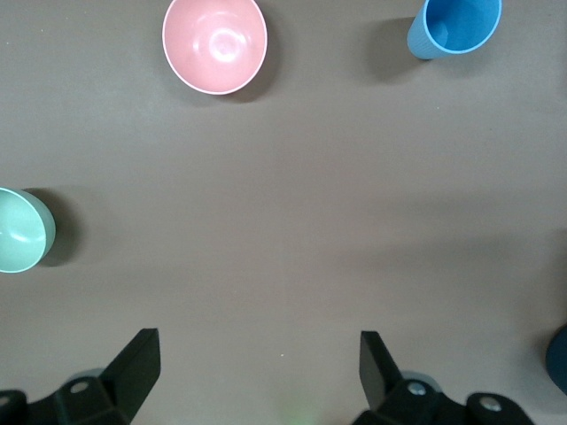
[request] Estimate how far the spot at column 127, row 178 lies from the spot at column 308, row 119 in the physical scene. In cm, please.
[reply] 29.6cm
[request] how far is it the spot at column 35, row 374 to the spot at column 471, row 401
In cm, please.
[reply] 77.5cm
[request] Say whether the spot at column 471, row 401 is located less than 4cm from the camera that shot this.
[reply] no
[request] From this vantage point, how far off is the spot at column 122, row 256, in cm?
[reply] 56.5cm
